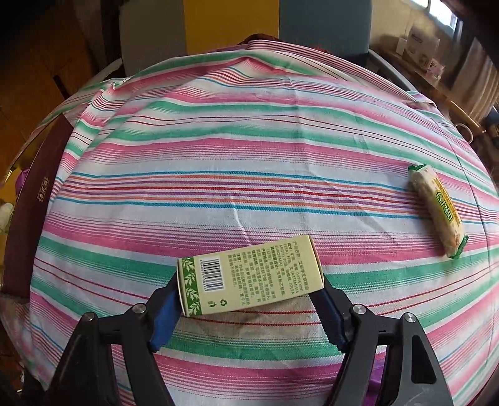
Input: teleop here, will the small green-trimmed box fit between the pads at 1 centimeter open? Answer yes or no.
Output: No.
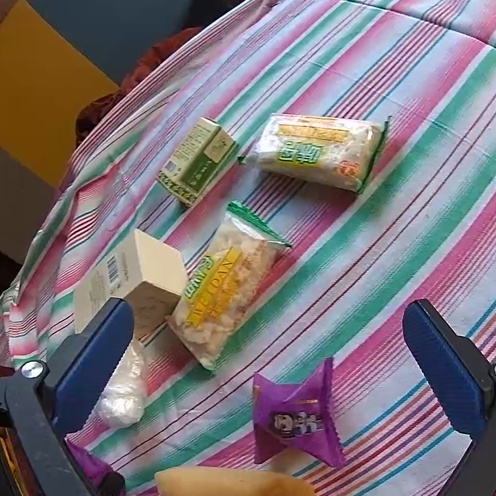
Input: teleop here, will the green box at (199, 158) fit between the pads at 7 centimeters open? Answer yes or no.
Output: Yes.
